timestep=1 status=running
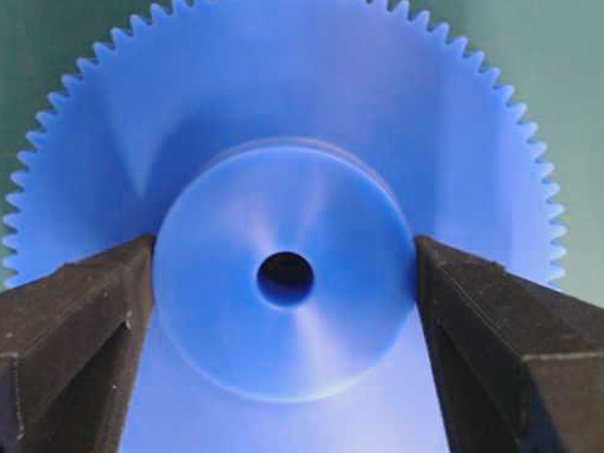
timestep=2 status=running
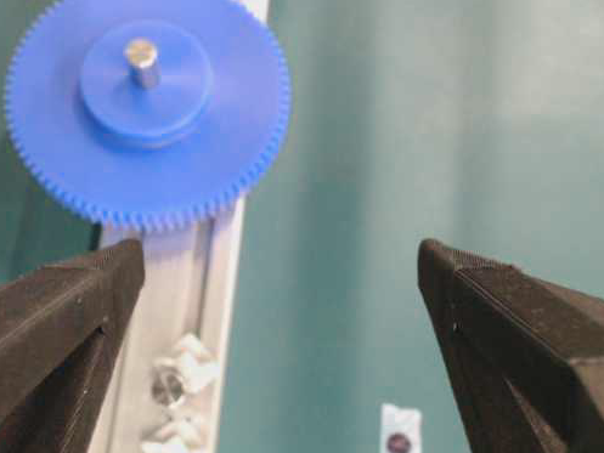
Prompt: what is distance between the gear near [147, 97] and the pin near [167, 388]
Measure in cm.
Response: 12.4

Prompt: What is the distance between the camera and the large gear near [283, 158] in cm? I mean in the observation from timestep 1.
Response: 15.3

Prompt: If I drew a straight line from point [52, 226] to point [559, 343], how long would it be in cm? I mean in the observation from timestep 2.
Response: 32.1

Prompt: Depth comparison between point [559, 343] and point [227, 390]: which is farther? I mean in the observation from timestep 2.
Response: point [227, 390]

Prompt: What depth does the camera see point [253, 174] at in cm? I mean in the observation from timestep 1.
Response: 15.3

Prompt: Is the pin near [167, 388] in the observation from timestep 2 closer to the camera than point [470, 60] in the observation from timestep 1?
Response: nope

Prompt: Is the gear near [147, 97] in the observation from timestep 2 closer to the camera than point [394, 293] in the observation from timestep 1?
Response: nope

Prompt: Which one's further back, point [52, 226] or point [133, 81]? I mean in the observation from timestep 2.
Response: point [52, 226]

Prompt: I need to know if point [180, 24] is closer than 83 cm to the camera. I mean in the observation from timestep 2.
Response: yep

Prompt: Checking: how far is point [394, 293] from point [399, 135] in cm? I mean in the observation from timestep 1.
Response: 3.4

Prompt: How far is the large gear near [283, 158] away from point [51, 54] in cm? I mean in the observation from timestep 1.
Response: 6.2

